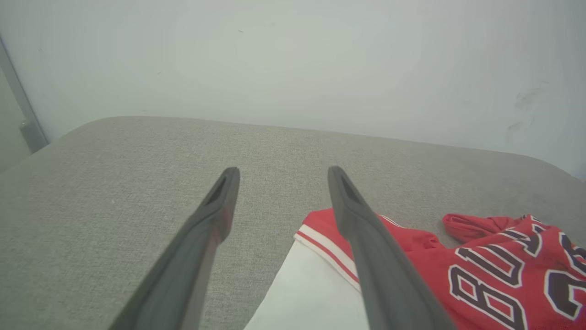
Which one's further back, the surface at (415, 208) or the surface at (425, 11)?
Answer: the surface at (425, 11)
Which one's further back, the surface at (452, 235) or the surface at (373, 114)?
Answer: the surface at (373, 114)
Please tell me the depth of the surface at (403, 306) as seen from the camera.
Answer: 0.052 m
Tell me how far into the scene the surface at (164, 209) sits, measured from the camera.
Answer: 0.246 m
